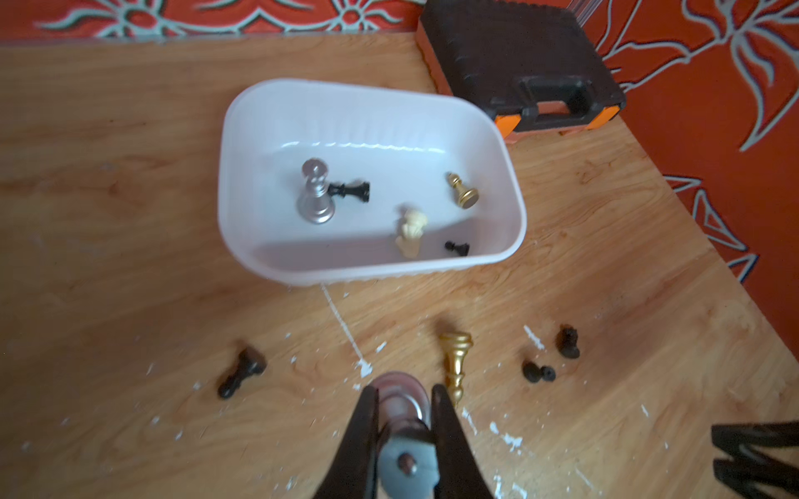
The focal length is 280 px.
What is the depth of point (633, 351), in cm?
31.6
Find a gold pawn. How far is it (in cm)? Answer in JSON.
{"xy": [462, 190], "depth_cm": 30.8}
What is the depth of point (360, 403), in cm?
8.4
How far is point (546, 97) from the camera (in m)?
0.374
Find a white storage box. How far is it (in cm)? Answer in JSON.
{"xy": [225, 181], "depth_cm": 18.9}
